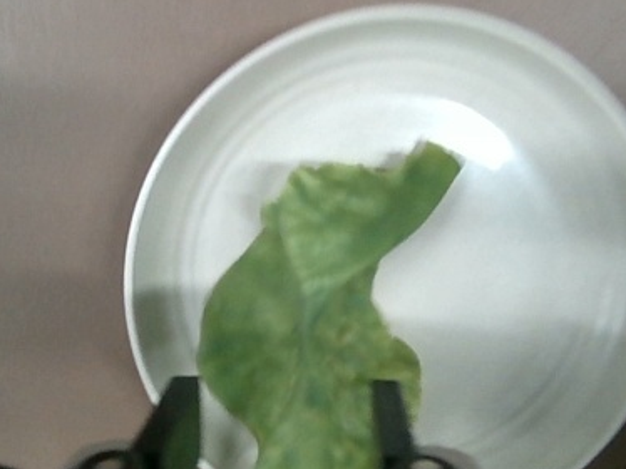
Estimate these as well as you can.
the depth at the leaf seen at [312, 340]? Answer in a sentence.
It's roughly 19.8 cm from the lens.

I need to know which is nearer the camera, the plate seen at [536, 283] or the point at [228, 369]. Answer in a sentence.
The point at [228, 369] is the nearer one.

